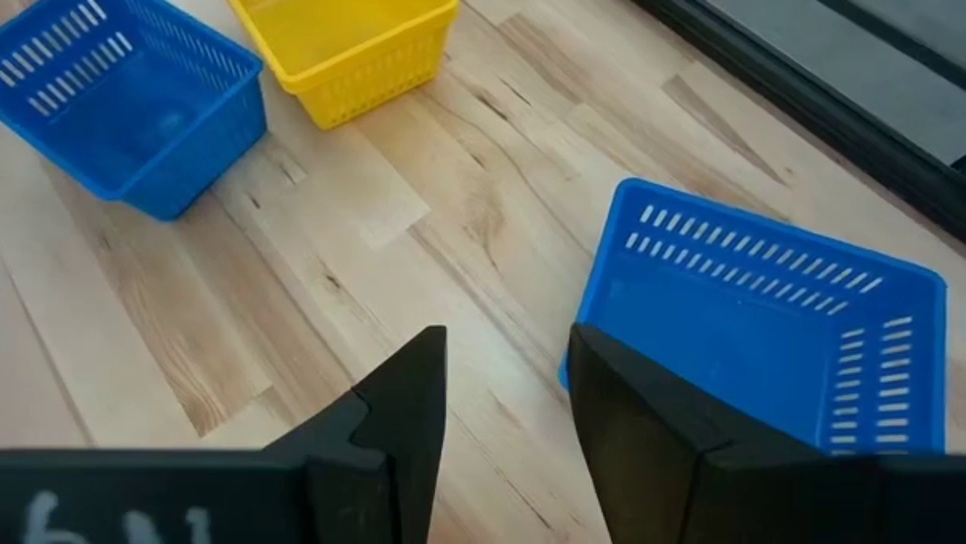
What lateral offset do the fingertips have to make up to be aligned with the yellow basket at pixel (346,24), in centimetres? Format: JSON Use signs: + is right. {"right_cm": -9.3}
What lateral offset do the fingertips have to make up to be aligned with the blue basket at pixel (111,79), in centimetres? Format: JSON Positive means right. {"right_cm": -25.9}
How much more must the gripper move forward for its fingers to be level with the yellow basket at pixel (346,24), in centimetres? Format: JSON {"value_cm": 32.3}
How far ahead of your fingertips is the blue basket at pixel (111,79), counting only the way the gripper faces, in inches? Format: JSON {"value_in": 11.7}
